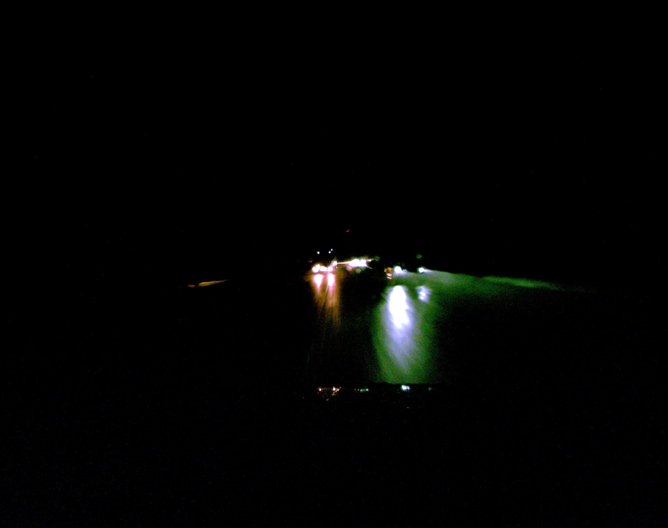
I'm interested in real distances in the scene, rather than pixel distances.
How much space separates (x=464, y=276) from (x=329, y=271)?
24300 millimetres

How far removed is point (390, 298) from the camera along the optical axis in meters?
10.9

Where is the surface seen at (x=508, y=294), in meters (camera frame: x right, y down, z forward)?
(8.15, 1.32, 11.04)

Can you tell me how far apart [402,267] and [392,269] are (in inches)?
35.6

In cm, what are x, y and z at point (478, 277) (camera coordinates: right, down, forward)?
(839, 61, 1373)

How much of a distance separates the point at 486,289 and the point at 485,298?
3.28m

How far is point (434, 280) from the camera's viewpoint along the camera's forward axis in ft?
64.4

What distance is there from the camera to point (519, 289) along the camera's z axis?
10.5 meters

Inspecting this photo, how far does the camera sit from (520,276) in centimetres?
1071

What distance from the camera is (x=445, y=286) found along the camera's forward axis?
51.0 ft

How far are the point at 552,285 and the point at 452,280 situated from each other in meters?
7.54

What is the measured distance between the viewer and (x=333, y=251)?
41.4 m

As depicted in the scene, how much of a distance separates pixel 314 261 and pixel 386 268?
109 feet

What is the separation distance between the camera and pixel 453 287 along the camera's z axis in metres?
14.6

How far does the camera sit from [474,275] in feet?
46.2

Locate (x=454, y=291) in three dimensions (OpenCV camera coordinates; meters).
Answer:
(6.38, 1.34, 12.52)

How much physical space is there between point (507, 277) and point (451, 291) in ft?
8.40

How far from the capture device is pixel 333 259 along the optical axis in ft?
125
